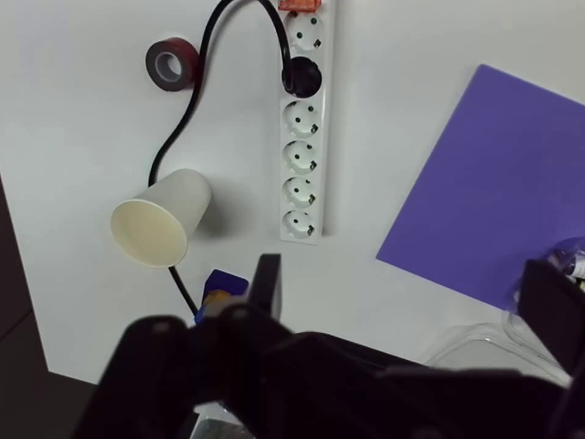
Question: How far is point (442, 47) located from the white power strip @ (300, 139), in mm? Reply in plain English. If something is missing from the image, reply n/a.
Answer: It's about 165 mm.

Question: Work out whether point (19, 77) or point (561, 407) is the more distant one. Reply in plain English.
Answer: Farther: point (19, 77)

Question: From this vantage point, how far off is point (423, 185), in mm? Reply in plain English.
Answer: 504 mm or so.

